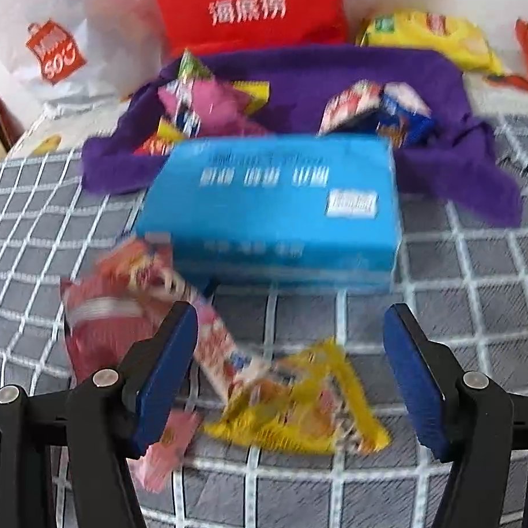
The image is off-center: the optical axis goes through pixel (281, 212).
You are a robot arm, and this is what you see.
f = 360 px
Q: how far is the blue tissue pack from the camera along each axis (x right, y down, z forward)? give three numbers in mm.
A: (-5, -5, 193)
